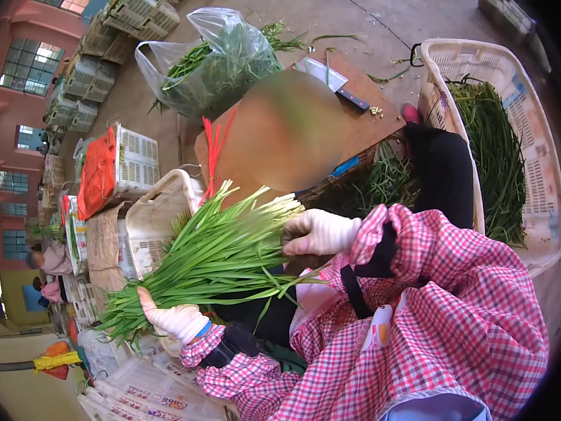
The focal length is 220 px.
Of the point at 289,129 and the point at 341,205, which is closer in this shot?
the point at 289,129

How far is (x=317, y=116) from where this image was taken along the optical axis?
1.845ft

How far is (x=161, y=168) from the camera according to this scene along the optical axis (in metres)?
1.365

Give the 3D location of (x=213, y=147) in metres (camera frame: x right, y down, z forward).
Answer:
(-0.232, -0.221, 0.703)

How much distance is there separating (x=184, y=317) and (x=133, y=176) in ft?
3.752

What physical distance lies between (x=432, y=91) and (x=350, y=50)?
22.52 inches

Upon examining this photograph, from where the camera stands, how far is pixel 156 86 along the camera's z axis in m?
0.785

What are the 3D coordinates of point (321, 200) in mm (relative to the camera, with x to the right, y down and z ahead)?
(165, -38, 859)

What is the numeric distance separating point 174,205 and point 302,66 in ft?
2.656

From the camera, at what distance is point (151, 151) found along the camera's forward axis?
127.8 cm

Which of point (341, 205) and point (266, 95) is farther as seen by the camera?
point (341, 205)

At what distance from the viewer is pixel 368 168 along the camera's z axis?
2.494ft

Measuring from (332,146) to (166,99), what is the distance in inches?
32.72

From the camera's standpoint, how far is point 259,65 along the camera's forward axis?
75.0 cm

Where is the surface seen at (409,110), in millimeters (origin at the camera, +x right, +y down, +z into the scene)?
(515, -382, 666)

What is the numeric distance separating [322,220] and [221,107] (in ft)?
2.544

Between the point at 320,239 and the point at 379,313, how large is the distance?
15.6 centimetres

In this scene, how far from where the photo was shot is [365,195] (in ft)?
2.467

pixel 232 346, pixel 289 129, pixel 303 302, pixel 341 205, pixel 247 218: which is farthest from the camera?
pixel 341 205

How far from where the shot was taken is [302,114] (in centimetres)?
58.0

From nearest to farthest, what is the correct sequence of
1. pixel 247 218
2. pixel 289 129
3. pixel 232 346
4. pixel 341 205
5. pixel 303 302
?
pixel 232 346 < pixel 247 218 < pixel 303 302 < pixel 289 129 < pixel 341 205

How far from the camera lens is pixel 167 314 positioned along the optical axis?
0.284 metres
